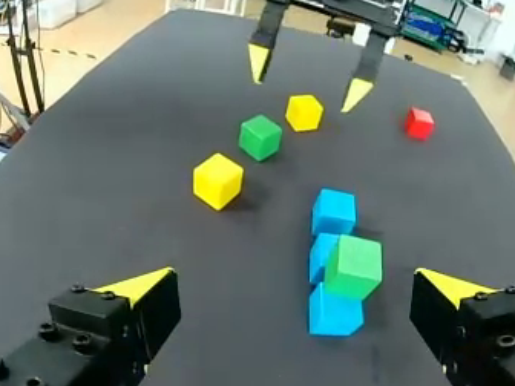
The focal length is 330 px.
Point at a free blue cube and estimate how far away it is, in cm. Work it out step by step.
Position in the image: (333, 216)
Opposite edges: (313, 212), (354, 212)
Size in the image = 354 − 313 = 41 px
Physical size ≈ 3.4 cm
Depth = focal length × physical size / size in the image = 330 × 3.4 / 41 = 27.4 cm
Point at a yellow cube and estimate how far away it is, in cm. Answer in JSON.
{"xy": [216, 178], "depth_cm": 25.4}
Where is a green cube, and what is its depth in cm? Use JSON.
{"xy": [353, 271], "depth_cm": 18.6}
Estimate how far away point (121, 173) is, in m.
0.265
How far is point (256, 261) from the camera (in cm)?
24.1
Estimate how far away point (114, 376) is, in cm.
5.3
